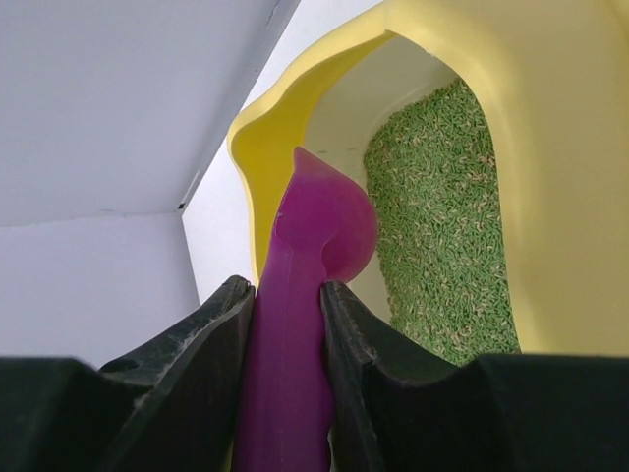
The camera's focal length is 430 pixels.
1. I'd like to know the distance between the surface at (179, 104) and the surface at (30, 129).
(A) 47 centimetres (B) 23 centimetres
B
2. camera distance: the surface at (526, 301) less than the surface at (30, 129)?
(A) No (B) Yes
B
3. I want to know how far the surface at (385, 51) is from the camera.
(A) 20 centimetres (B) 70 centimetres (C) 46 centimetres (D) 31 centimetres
D
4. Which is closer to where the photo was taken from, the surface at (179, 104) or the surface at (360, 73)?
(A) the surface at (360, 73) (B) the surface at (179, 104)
A
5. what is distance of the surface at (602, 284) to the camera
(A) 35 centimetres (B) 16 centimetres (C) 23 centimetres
B
